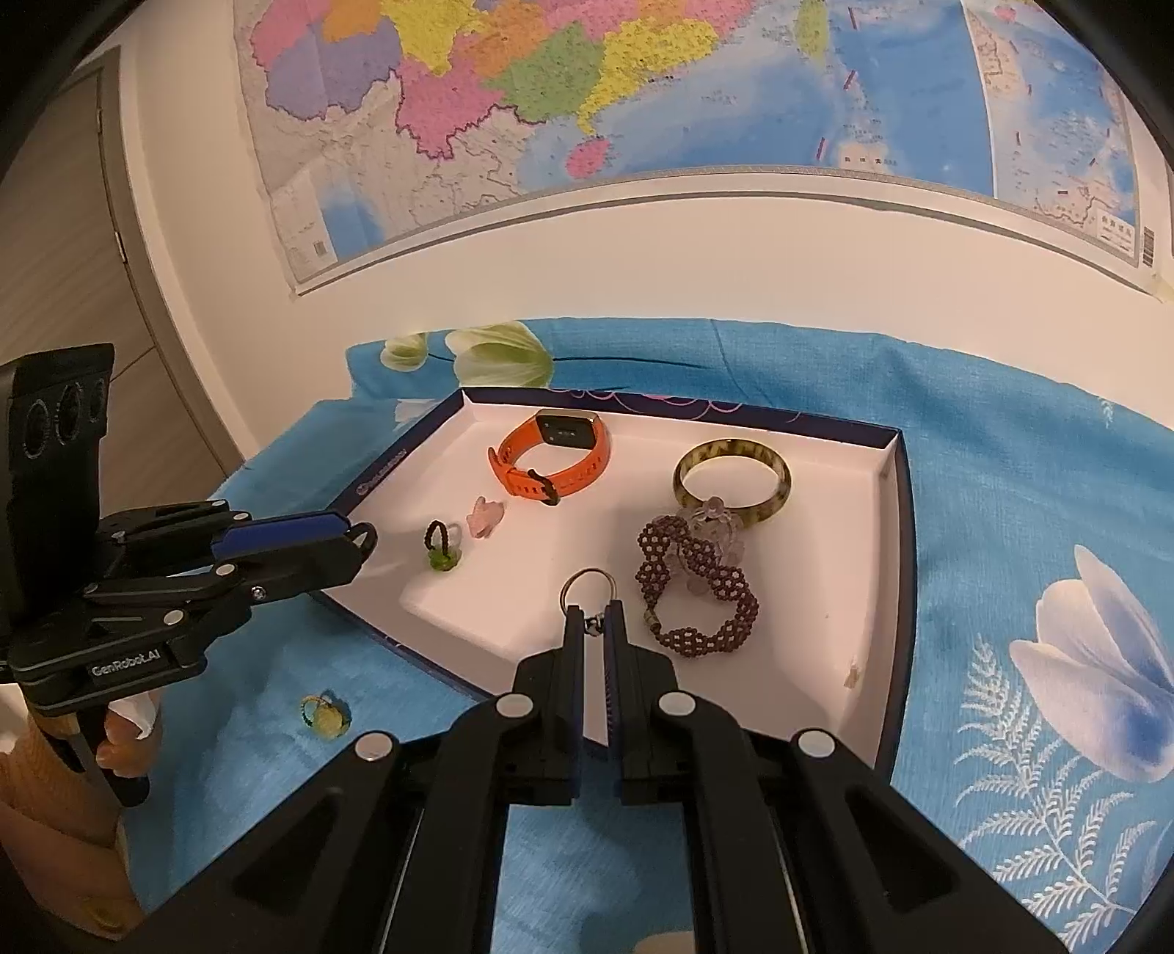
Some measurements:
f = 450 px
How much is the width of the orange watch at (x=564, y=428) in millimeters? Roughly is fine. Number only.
68
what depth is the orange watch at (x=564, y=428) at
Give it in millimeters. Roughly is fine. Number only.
273
